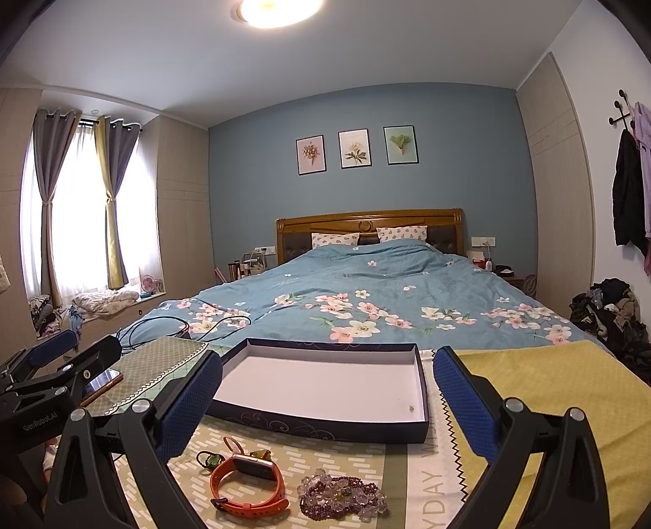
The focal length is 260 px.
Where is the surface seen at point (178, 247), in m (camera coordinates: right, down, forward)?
(-1.561, -0.199, 2.464)

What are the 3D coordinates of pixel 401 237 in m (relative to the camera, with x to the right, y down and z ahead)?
(0.636, -0.231, 2.108)

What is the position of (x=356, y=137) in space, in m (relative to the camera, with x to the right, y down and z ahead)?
(0.303, -1.267, 2.352)

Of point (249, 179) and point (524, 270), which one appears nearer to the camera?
point (524, 270)

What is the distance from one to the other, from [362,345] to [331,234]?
1.989m

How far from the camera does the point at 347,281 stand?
4.047ft

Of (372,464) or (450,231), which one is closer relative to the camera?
(372,464)

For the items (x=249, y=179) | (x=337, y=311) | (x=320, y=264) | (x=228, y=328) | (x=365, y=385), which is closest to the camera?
(x=365, y=385)

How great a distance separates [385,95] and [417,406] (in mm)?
2762

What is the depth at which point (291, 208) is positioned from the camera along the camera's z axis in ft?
8.665

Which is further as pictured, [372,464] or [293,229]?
[293,229]

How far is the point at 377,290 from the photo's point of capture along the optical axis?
111.9 centimetres

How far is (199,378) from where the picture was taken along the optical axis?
0.269 feet

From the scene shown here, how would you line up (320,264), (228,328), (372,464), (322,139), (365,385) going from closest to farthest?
1. (372,464)
2. (365,385)
3. (228,328)
4. (320,264)
5. (322,139)

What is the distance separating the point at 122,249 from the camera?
2048 mm

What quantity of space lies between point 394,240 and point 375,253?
0.724ft

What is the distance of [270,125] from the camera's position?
259.0cm

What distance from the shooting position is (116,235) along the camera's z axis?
193.8 cm

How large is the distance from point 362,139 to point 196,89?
173.0 centimetres

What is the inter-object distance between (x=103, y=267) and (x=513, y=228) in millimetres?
4010

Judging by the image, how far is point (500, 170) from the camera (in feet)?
6.509

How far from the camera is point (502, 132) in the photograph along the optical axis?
1905 mm

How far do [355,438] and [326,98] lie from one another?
290.6 cm
